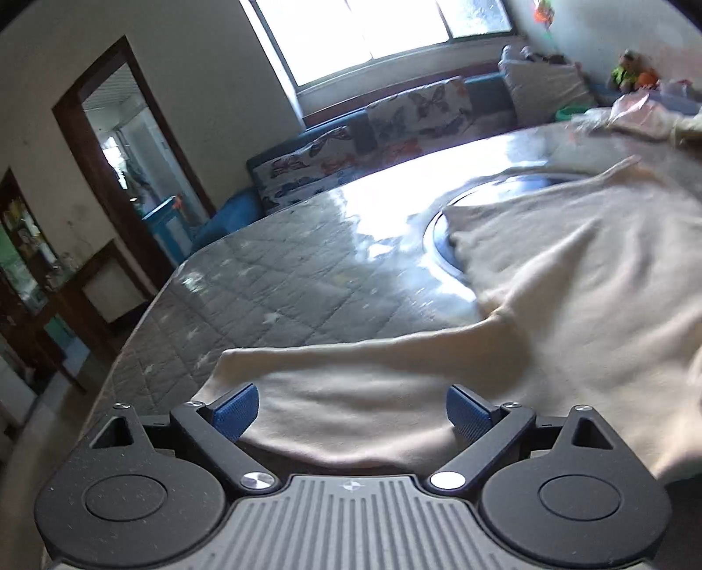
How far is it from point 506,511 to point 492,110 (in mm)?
2089

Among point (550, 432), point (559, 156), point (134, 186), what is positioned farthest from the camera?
point (134, 186)

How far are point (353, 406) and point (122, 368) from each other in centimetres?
39.0

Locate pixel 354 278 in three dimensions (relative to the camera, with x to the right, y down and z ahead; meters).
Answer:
(0.001, -0.029, 0.315)

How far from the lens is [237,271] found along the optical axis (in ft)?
1.482

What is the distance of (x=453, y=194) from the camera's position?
386mm

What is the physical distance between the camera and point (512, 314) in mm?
175

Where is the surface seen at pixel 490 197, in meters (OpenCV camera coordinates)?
(0.162, -0.130, 0.347)

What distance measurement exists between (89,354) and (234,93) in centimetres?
286.4

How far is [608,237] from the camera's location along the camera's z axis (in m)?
0.216

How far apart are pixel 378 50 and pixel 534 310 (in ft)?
9.050

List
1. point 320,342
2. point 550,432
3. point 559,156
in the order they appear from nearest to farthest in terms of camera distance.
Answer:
point 550,432 → point 320,342 → point 559,156

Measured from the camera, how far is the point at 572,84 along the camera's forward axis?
128.3 cm

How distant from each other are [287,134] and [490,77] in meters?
1.301

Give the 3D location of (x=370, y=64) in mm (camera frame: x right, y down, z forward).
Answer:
(128, -1858, 1984)

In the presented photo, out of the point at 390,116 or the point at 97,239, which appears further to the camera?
the point at 97,239

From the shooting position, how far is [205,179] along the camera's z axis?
1.874m

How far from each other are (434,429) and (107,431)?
14.0 cm

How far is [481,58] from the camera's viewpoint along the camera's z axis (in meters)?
1.894

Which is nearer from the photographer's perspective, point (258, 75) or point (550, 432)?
point (550, 432)

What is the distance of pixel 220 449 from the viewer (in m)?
0.071

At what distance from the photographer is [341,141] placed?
1630 mm

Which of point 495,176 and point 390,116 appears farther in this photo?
point 390,116
